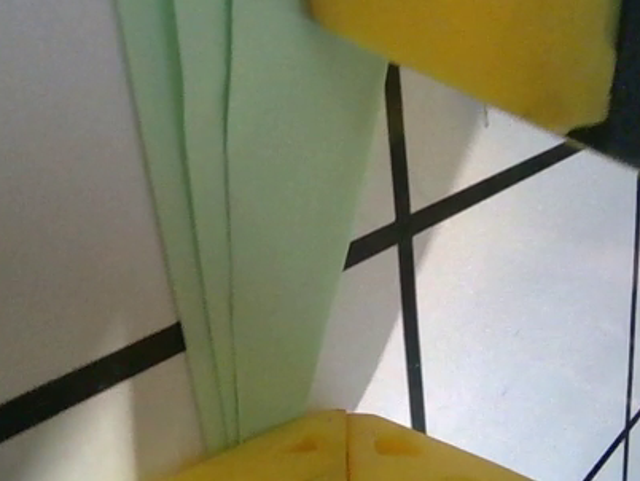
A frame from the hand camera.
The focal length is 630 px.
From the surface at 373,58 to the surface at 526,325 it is 76 mm.
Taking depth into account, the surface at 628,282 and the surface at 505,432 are 66 mm apart.
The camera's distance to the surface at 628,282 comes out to 176 mm.
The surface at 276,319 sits 85 mm from the camera.
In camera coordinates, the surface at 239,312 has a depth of 80 mm.
